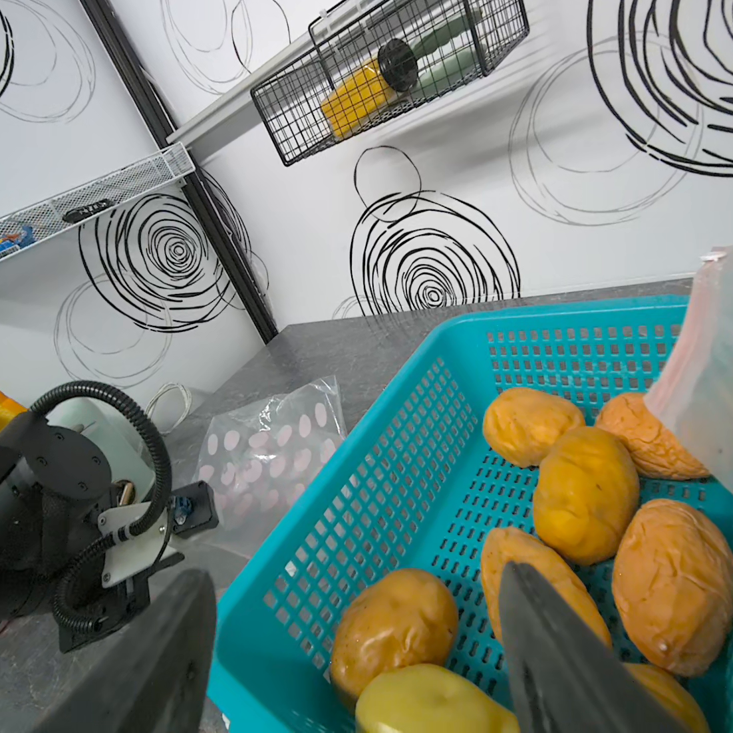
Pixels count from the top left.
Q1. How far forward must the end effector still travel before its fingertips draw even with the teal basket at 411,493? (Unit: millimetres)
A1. about 216 mm

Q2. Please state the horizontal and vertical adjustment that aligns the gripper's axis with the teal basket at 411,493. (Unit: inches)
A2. right by 1.7 in, then down by 7.6 in

